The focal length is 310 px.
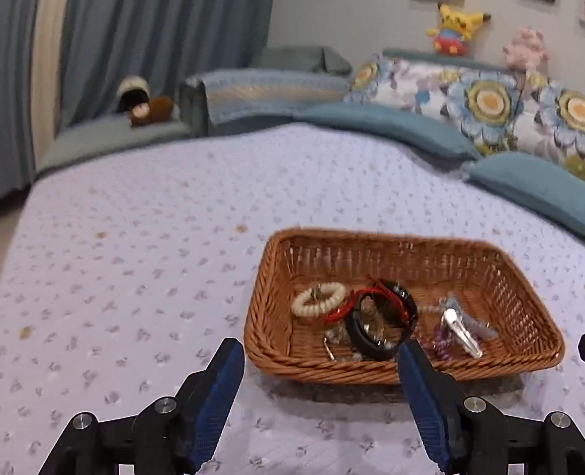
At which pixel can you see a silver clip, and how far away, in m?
[463, 332], 0.242 m

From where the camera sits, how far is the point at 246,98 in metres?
1.033

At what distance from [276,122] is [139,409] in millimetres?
1079

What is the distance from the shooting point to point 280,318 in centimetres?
26.4

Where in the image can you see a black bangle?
(381, 326)

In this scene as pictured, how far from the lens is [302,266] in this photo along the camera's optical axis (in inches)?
13.57

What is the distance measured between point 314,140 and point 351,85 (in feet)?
1.721

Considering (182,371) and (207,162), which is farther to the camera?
(207,162)

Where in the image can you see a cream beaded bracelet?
[319,298]

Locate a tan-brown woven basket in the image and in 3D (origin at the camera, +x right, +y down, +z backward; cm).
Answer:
(514,274), at (25.1, 3.7, -28.1)

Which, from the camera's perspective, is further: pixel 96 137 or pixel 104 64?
pixel 104 64

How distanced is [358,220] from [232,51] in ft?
7.019

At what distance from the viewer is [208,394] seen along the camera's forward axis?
0.271ft

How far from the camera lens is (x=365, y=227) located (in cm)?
47.8

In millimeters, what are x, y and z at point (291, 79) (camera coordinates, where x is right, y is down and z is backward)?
(-19, -651, -1148)

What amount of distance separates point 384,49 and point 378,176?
980 mm

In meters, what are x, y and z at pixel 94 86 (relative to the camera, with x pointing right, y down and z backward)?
(-1.335, -1.022, -1.545)

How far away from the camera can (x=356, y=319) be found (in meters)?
0.244

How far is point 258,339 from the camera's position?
0.210m

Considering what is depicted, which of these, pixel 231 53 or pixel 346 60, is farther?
pixel 231 53

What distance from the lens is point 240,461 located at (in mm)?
169
